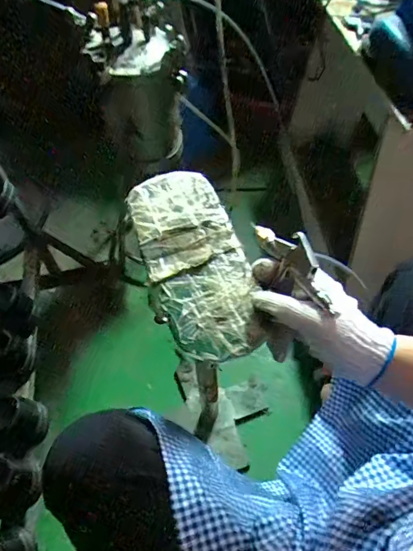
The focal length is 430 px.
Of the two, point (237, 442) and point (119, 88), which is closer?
point (119, 88)

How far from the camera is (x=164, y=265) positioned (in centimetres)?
44.9

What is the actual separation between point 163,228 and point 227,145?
842mm

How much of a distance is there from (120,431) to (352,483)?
289 millimetres

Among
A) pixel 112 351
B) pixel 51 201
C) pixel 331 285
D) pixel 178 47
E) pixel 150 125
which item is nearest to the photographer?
pixel 331 285

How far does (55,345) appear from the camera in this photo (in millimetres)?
1042

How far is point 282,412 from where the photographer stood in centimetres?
102.6

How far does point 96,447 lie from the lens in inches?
21.04

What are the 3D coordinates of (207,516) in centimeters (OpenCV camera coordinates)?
(0.1, 25.0, 44.6)

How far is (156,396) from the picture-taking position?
1.049m

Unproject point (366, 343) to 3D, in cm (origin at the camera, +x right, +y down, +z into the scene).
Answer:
(14.4, 6.2, 38.6)

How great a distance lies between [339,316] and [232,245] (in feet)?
0.449

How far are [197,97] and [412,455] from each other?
0.953 m

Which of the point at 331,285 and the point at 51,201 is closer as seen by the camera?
the point at 331,285

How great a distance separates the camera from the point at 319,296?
39.6 cm

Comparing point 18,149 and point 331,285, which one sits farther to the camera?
point 18,149

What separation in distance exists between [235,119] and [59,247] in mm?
567

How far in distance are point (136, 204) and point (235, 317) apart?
0.180 m

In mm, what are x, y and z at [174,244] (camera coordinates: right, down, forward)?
(-35, -34, 462)

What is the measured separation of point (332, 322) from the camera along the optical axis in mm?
386

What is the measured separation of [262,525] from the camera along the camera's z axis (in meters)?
0.458

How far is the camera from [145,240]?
18.48 inches

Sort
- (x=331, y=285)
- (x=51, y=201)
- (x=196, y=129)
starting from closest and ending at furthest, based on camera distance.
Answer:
(x=331, y=285) → (x=196, y=129) → (x=51, y=201)
